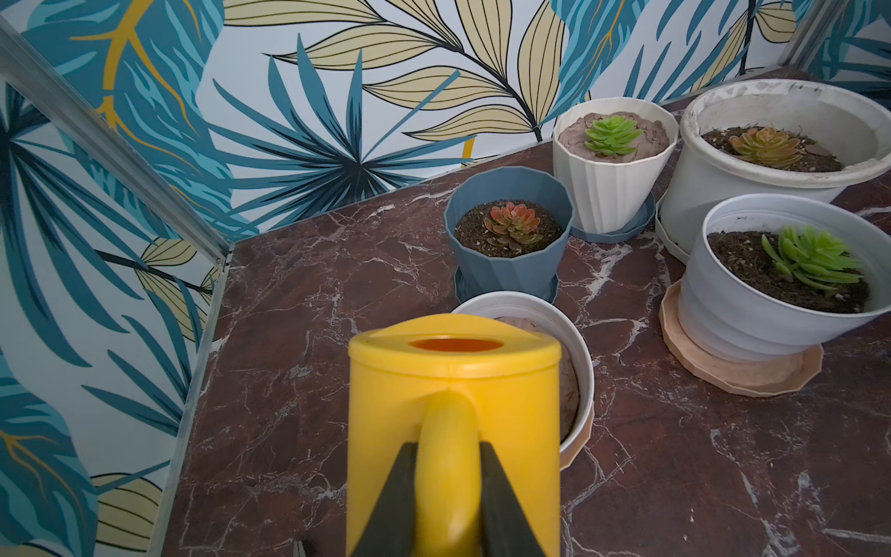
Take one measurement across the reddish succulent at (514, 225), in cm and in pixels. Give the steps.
True size ≈ 5.8 cm
Endpoints: (488, 230), (540, 221)
Apparent size = sqrt((540 - 488)^2 + (230 - 221)^2) = 53 px
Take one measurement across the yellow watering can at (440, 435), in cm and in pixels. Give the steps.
True size ≈ 8.0 cm
Endpoints: (348, 435), (558, 436)
Apparent size = sqrt((558 - 348)^2 + (436 - 435)^2) = 210 px
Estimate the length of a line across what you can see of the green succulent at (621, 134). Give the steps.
True size ≈ 6.0 cm
Endpoints: (590, 137), (642, 133)
Apparent size = sqrt((642 - 590)^2 + (137 - 133)^2) = 52 px
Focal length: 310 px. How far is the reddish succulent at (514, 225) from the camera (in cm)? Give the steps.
Depth = focal length * true size / apparent size = 310 * 5.8 / 53 = 33.9 cm
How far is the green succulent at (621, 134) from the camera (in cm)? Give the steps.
Depth = focal length * true size / apparent size = 310 * 6.0 / 52 = 35.8 cm
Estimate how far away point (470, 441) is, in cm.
8.1
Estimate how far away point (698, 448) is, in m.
0.291
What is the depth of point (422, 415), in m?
0.100
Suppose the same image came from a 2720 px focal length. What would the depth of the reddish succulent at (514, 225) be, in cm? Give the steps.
Depth = focal length * true size / apparent size = 2720 * 5.8 / 53 = 297.7 cm
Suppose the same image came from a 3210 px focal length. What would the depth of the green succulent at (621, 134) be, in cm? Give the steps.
Depth = focal length * true size / apparent size = 3210 * 6.0 / 52 = 370.4 cm
